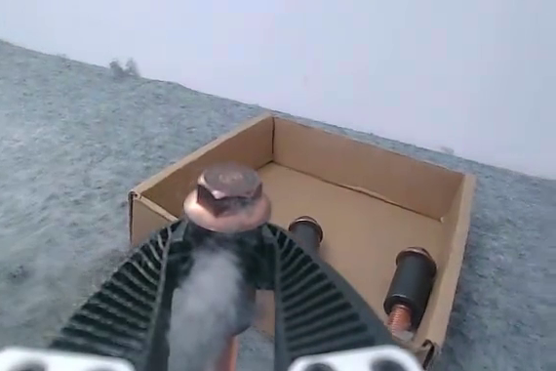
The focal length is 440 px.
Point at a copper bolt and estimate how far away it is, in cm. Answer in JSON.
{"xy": [227, 201], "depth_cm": 9.7}
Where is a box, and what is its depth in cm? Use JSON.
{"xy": [378, 201], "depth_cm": 30.8}
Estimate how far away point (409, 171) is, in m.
0.293
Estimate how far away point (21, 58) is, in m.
0.536
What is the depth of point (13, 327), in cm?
18.6
